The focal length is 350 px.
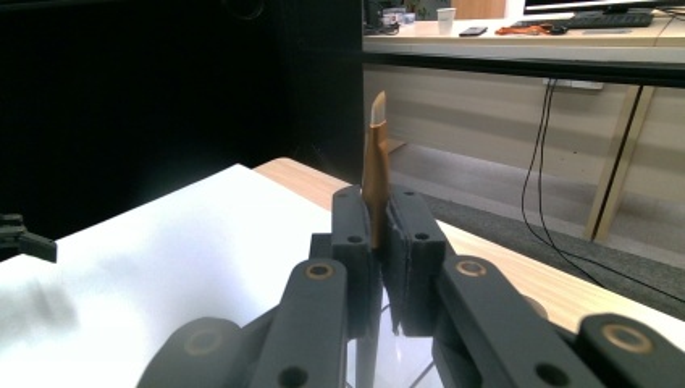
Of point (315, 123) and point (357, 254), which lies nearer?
point (357, 254)

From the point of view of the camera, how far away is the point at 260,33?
4.709ft

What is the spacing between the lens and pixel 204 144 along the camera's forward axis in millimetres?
1302

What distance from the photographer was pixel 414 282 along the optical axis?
7.8 cm

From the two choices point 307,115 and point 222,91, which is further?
point 307,115

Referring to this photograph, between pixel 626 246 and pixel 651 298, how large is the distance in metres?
0.23

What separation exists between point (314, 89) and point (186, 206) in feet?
3.37

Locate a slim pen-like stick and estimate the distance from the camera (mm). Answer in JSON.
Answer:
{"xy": [375, 173], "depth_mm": 95}

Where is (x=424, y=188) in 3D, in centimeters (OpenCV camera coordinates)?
(42.7, -2.4, 182.4)

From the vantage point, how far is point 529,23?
1.39m

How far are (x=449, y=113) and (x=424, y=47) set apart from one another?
0.44 m

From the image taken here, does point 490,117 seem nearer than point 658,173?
No

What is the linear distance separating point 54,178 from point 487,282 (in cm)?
119.6

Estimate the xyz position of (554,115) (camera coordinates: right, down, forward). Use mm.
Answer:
(757, -275, 1239)

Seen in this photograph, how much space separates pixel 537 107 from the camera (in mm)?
1268

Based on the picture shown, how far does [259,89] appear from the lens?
1.48 meters

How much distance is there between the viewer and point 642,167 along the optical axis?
1.14 m

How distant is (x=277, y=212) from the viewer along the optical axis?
526mm
